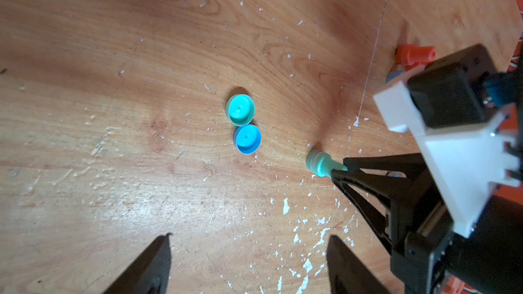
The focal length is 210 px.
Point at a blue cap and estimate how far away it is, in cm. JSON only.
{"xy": [248, 136], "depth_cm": 20.1}
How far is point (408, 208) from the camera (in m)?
0.14
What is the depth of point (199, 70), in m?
0.17
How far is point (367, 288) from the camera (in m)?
0.07
